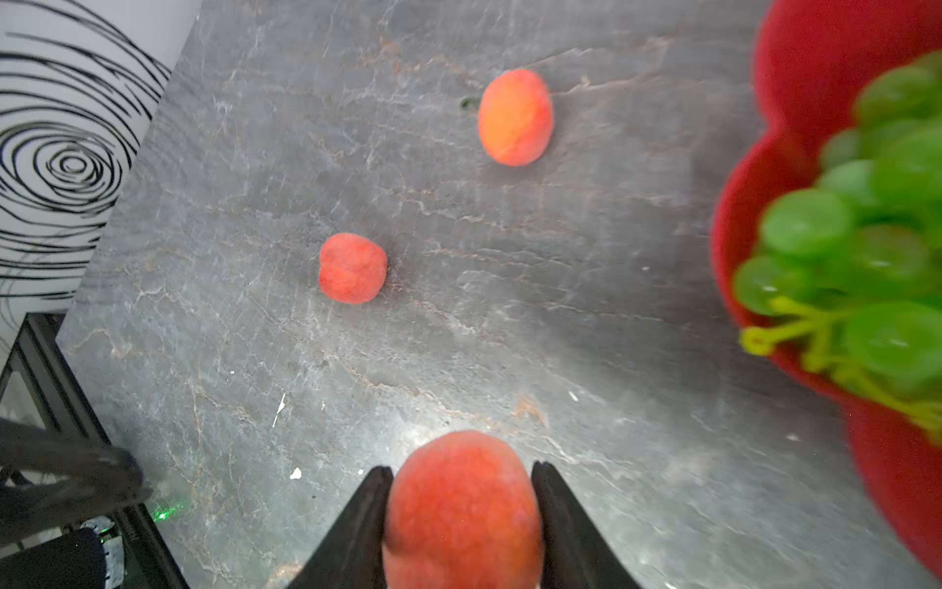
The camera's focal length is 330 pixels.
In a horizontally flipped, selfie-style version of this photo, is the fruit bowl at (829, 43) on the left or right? left
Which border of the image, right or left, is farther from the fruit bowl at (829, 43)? left
